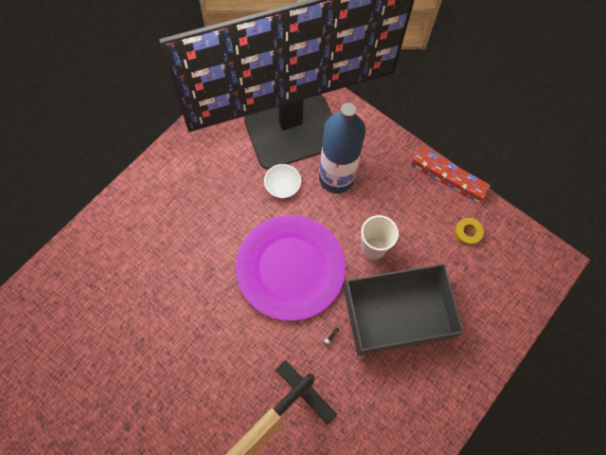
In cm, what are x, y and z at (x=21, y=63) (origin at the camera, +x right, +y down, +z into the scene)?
(-112.3, -65.1, 231.9)

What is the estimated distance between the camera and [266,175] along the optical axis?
4.607ft

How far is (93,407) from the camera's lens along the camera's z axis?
1239 mm

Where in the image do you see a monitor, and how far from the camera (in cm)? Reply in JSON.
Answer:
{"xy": [284, 69], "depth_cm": 122.6}

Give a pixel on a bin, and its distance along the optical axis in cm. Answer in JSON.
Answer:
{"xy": [401, 309], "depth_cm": 132.6}

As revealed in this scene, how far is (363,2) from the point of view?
1116 millimetres

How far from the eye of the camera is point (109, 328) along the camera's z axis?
1.299 metres

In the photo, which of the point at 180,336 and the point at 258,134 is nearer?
the point at 180,336

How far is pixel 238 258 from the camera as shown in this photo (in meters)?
1.349

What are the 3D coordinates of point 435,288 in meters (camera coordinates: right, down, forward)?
(0.305, 0.141, 1.345)

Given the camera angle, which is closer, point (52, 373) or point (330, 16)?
point (330, 16)

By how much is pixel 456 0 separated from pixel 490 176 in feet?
2.731

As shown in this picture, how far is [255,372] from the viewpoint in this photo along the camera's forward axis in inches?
50.08

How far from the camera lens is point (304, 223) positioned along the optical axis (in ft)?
4.544

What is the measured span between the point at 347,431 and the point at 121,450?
1.548 feet

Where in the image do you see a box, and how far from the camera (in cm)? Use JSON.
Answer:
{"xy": [450, 175], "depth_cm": 141.3}

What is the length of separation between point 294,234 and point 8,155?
1367 mm

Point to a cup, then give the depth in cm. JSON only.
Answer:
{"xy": [378, 236], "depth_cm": 137.4}

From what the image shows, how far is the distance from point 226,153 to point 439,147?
105.4 cm

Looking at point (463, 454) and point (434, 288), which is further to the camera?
point (463, 454)

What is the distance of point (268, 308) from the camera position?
1310 millimetres
